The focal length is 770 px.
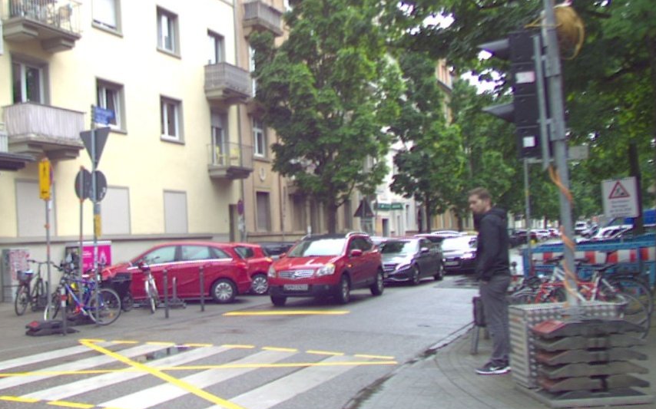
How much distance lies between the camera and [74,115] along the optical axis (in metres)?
21.2

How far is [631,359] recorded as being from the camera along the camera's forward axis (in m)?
6.81

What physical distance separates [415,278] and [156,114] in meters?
10.9

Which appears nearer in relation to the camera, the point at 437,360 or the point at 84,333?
the point at 437,360

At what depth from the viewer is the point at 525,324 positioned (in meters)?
7.29

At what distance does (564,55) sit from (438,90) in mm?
38658

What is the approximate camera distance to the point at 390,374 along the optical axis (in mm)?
8908

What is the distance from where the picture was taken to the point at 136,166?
84.9ft

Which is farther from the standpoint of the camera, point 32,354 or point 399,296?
point 399,296

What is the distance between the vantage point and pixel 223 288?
61.5 feet

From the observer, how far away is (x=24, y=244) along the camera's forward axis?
20056 millimetres

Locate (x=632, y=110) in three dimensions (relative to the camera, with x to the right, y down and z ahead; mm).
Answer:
(12782, -3845, 36706)

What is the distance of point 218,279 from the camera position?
18.7m

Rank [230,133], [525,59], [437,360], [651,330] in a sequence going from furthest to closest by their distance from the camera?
[230,133], [437,360], [525,59], [651,330]

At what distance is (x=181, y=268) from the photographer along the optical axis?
18.6 meters

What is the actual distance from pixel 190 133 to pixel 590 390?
24.5m

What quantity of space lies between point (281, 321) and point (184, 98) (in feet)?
54.7

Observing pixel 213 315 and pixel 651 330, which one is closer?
pixel 651 330

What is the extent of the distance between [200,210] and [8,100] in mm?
11162

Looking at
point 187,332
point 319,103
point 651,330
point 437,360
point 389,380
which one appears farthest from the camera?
point 319,103

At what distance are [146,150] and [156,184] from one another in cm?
131

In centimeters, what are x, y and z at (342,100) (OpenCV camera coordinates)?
(43, -384, 3013)

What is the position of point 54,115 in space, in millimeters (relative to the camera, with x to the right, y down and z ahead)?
(-7523, -2446, 20417)
